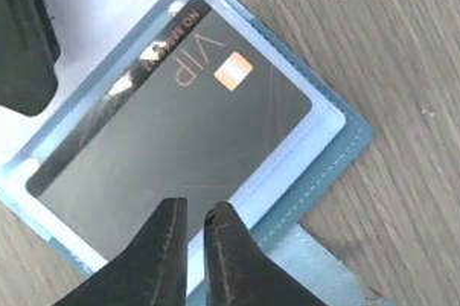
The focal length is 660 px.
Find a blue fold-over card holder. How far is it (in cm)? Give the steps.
Pixel: (192, 114)
Opposite edges: (43, 238), (245, 8)
Size in the image = √((245 - 43)² + (238 - 8)²) = 306 px
Actual size ≈ 10.3 cm
Depth = focal length · actual size / size in the image = 660 · 10.3 / 306 = 22.2 cm
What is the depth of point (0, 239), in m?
0.228
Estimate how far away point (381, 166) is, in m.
0.231
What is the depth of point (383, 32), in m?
0.228
